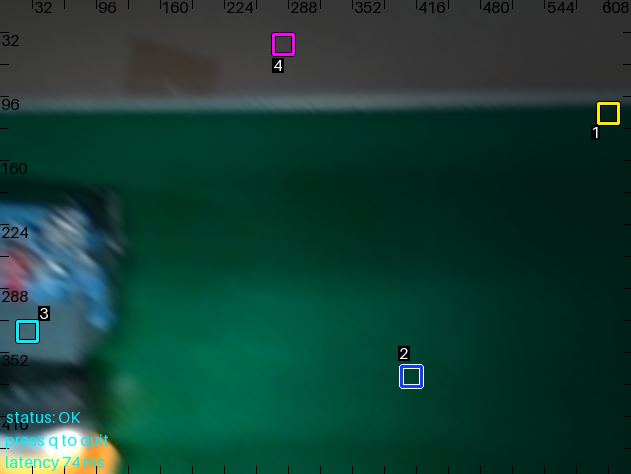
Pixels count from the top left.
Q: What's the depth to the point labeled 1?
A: roughly 22.6 cm
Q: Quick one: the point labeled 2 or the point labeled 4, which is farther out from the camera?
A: the point labeled 4
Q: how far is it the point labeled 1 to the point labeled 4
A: roughly 11.6 cm
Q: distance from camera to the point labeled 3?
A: roughly 24.1 cm
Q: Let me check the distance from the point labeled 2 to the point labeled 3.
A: roughly 9.8 cm
